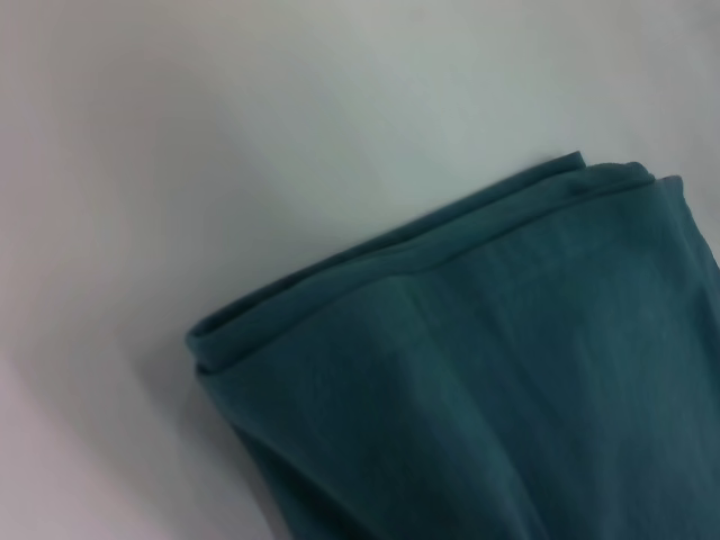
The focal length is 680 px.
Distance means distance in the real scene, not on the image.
The distance separating the spot at pixel (108, 267) and the spot at pixel (683, 41) is roughly 44.4 cm.
By my estimate, the spot at pixel (108, 267) is 18.8 cm from the camera.
The spot at pixel (552, 105) has a depth from the camera of 35.1 cm.
Of the spot at pixel (167, 230) and the spot at pixel (82, 428), the one in front from the camera's view is the spot at pixel (82, 428).
The straight-line distance between the spot at pixel (82, 428) and the spot at pixel (167, 230) is 6.1 cm.
Looking through the camera, the spot at pixel (567, 83) is about 36.7 cm away.
Comparing the spot at pixel (683, 41) with the spot at pixel (96, 221), the nearer to the camera is the spot at pixel (96, 221).
